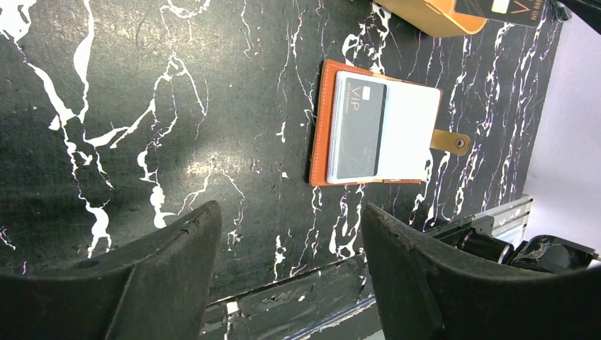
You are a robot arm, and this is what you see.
how far between pixel [306, 222] and pixel [464, 117]
Report lengths in cm. Round it.
28 cm
how far between pixel [439, 70] and pixel [26, 258]
Report lengths in cm. Round it.
40 cm
how far between pixel [142, 261] and pixel [522, 113]
Report lengths in cm. Round it.
64 cm
Depth reading at pixel [464, 117]? Report lengths in cm. Round it.
41 cm
Find the depth of pixel [319, 132]. Report lengths in cm. Round it.
25 cm
